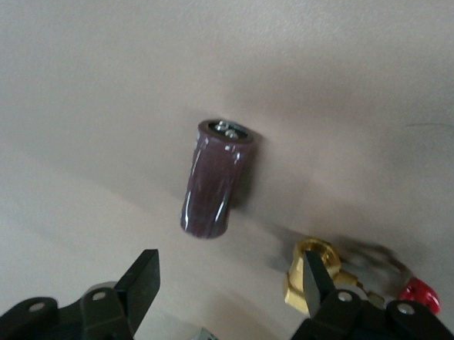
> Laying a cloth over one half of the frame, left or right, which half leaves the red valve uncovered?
Left.
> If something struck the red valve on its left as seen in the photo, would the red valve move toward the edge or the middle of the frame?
The edge.
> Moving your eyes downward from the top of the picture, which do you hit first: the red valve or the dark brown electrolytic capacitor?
The dark brown electrolytic capacitor.
